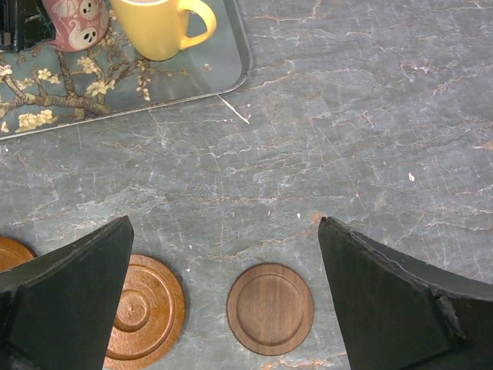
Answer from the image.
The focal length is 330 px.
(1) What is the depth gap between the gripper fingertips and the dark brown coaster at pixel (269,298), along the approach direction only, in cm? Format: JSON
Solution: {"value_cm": 4.4}
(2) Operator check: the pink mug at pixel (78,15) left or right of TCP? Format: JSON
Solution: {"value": "left"}
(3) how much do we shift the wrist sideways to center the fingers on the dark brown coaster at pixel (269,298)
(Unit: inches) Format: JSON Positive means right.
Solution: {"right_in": 1.7}
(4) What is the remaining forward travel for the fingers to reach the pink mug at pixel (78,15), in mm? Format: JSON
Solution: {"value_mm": 280}
